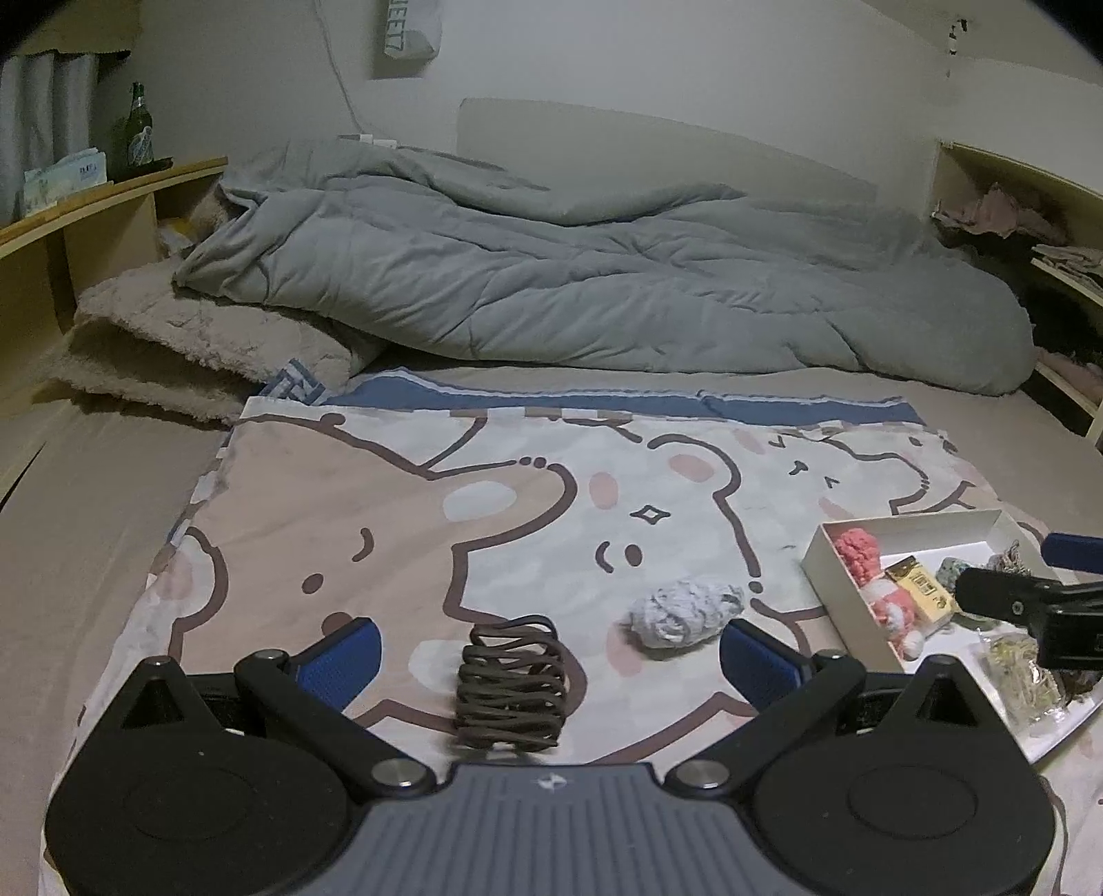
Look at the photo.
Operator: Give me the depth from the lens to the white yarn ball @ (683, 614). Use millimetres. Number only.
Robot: 332
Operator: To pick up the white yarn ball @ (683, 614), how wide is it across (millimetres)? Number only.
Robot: 46
